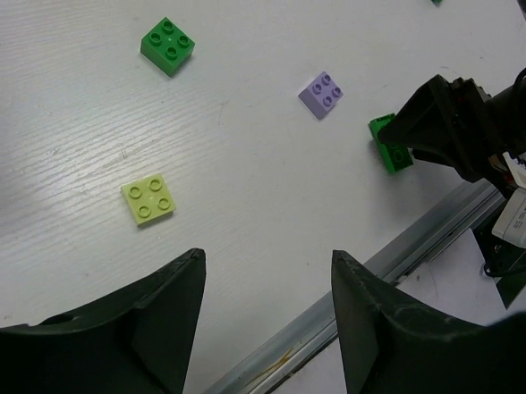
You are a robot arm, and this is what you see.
Ignoring sideways offset, the dark green lego at pixel (396, 156) is ahead of the fingertips along the approach axis by 22.6 cm.
Lining my fingers up with the lavender lego at pixel (320, 96) takes a sideways move of 4.5 cm right.
The TCP must translate sideways to align with the dark green lego at pixel (396, 156), by 13.7 cm right.
